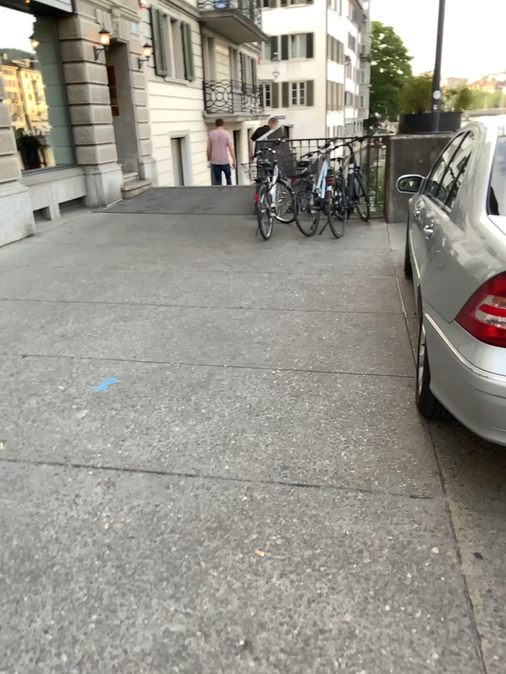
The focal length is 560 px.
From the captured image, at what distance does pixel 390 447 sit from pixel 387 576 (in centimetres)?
79

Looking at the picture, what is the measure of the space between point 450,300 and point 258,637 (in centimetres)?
134

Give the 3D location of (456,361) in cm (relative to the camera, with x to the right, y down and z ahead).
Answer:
(71, 9, 198)

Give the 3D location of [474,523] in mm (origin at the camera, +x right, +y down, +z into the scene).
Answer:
(821, 705, 2084)

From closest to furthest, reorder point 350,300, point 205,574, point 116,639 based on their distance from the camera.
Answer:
1. point 116,639
2. point 205,574
3. point 350,300

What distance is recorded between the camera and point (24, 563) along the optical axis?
195 centimetres

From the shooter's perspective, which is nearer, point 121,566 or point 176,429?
point 121,566

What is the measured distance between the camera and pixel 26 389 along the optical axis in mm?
3182

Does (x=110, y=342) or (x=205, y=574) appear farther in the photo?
(x=110, y=342)

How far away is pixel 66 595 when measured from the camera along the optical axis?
181 centimetres

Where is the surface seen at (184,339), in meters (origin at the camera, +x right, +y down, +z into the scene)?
(-0.48, 0.03, 3.86)

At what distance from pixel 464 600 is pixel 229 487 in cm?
96

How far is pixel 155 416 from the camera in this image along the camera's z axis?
288 centimetres

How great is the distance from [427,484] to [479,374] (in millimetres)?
666

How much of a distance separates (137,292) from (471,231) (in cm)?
323

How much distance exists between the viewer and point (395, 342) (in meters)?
3.74

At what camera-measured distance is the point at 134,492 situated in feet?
7.51

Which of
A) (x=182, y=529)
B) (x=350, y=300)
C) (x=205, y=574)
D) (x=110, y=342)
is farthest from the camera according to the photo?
(x=350, y=300)

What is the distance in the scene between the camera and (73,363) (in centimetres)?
350

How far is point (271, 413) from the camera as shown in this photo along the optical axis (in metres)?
2.88

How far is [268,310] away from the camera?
172 inches

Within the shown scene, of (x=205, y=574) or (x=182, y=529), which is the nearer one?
(x=205, y=574)

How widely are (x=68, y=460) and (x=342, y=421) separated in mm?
1313
